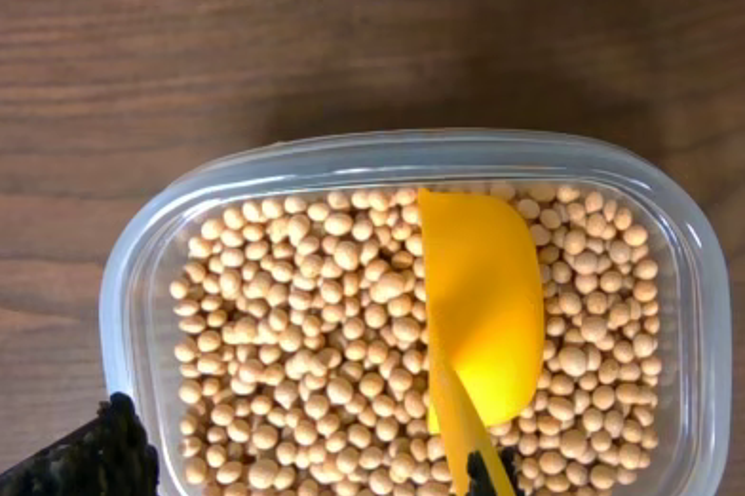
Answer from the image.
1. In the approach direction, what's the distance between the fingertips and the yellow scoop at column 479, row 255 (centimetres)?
6.2
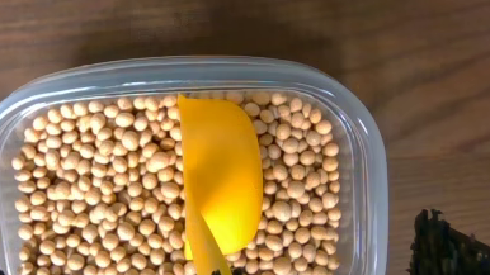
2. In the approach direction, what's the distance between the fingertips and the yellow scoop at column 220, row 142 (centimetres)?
6.1
